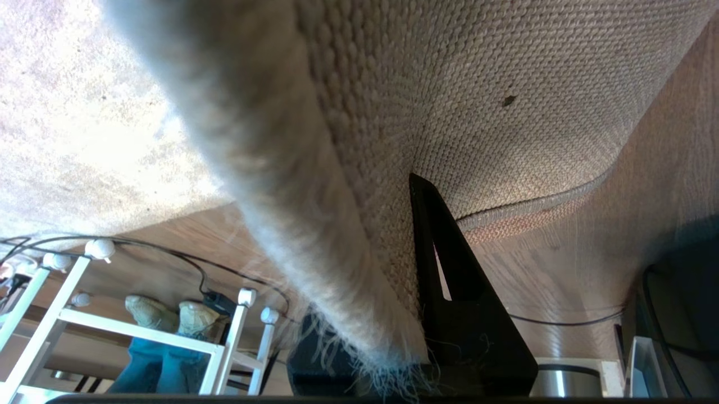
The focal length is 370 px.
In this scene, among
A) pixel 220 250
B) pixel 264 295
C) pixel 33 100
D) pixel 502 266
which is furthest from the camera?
pixel 264 295

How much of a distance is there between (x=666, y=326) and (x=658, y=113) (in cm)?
28.1

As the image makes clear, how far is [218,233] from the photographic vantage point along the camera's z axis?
625mm

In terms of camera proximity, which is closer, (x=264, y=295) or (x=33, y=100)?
(x=33, y=100)

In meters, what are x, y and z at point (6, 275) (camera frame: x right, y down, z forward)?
(-0.879, 0.170, 0.887)

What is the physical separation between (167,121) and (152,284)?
751mm

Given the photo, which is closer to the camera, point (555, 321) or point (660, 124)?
point (660, 124)

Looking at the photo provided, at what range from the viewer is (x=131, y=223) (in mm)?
623

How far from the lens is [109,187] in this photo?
519 mm

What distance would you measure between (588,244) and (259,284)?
63.8cm

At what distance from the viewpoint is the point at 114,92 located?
352 millimetres

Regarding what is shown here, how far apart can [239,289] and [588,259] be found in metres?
0.719

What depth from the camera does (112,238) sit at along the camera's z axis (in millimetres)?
705

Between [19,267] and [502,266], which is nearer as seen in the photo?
[502,266]

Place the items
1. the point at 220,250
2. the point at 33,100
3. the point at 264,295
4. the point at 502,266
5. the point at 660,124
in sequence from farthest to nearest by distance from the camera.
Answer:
1. the point at 264,295
2. the point at 220,250
3. the point at 502,266
4. the point at 33,100
5. the point at 660,124

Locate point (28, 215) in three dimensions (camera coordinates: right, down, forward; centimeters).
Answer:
(-60.6, 1.7, 65.1)

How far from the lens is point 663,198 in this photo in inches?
14.26

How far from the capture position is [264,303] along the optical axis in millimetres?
896

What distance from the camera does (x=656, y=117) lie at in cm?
28.2

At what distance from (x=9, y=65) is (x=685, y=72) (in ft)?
1.845

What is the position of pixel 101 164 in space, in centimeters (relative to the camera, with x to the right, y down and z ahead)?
(-34.1, -5.5, 47.1)

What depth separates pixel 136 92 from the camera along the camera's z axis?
350 mm

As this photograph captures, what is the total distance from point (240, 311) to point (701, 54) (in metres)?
0.851
